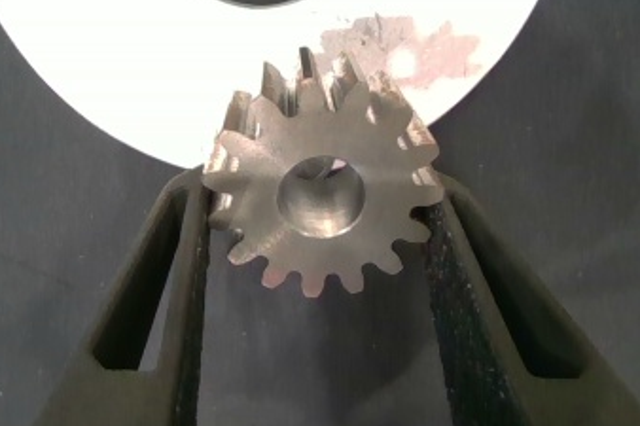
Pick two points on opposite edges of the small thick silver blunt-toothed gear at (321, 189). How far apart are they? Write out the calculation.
Physical size ≈ 3.9 cm
Edge pixels: (285, 279), (367, 77)
Apparent size = √((367 − 285)² + (279 − 77)²) = 218 px
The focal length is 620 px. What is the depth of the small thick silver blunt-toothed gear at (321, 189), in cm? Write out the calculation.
Distance = focal length × physical size / apparent size = 620 × 3.9 / 218 = 11.1 cm
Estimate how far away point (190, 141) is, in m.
0.159
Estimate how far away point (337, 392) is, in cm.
20.5
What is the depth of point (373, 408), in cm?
20.8
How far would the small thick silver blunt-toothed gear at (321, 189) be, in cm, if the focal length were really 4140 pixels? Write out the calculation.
Distance = focal length × physical size / apparent size = 4140 × 3.9 / 218 = 74.1 cm
